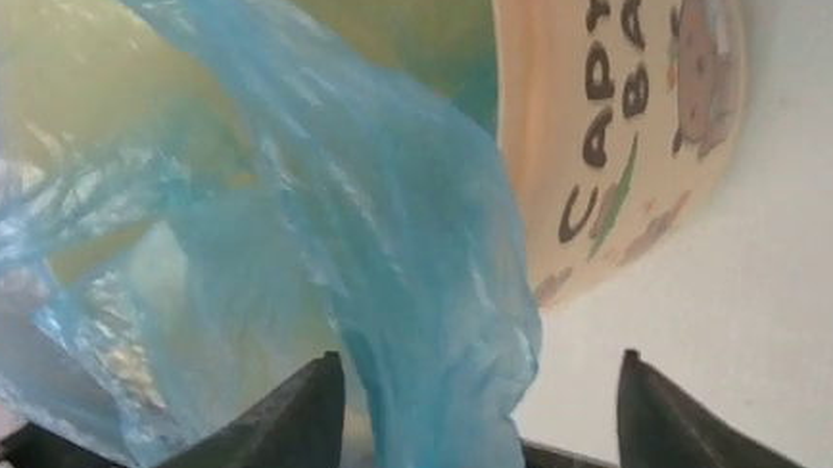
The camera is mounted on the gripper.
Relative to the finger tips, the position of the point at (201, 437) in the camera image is lower.
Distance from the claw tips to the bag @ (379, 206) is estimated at 35 millimetres.
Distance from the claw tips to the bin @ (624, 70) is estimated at 137 millimetres.
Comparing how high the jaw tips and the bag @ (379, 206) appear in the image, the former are lower.
